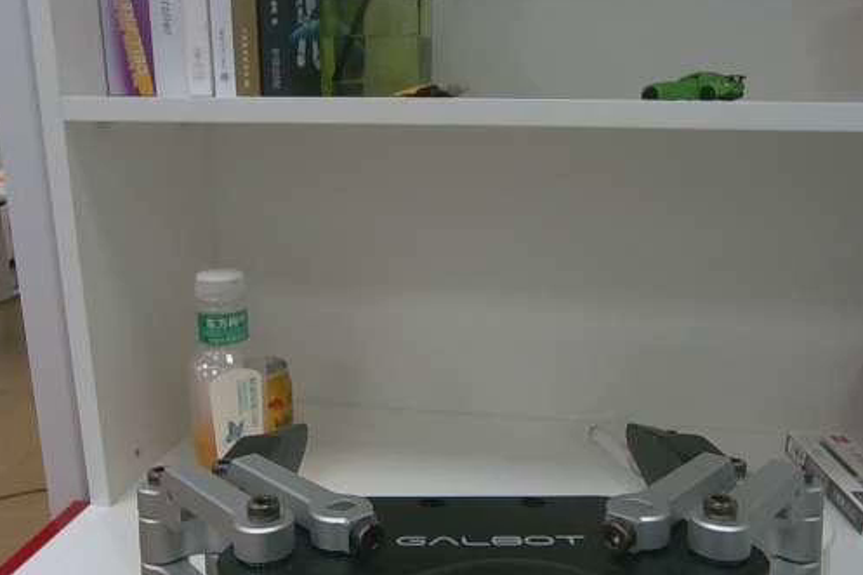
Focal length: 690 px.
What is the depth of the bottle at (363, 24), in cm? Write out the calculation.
Real span ≈ 9.2 cm
Opposite edges: (322, 24), (429, 24)
Apparent span = 429 − 322 = 107 px
Depth = focal length × real span / apparent span = 690 × 9.2 / 107 = 59.3 cm
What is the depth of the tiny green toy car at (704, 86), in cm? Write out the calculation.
Real span ≈ 7.6 cm
Opposite edges: (646, 86), (744, 86)
Apparent span = 744 − 646 = 98 px
Depth = focal length × real span / apparent span = 690 × 7.6 / 98 = 53.5 cm
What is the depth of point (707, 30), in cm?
65.0
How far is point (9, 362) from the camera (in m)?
2.988
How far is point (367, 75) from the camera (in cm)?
58.2
